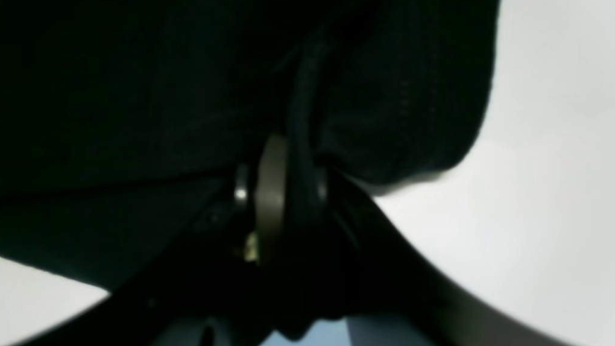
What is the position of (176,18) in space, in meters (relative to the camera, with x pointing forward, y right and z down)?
(0.145, -0.058, -0.068)

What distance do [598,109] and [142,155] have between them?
0.189 metres

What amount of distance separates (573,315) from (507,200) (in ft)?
0.169

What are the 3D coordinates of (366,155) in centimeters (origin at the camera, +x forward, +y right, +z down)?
(12.1, 2.1, -0.6)

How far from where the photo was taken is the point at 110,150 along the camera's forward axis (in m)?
0.146

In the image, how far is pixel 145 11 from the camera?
149 millimetres

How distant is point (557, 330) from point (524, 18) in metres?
0.126

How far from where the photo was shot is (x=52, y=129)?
0.494ft

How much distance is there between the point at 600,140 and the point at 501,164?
0.123 ft

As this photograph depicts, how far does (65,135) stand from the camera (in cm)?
15.0

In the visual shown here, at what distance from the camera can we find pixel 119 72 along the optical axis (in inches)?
5.91

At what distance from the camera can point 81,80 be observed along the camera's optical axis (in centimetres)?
15.2

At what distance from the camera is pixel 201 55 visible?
13.9 cm

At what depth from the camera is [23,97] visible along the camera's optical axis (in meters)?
0.154

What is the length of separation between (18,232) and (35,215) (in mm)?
10

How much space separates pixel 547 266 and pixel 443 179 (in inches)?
2.10

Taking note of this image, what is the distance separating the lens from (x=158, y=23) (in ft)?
0.484

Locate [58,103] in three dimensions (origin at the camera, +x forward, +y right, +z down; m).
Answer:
(0.152, -0.119, -0.033)
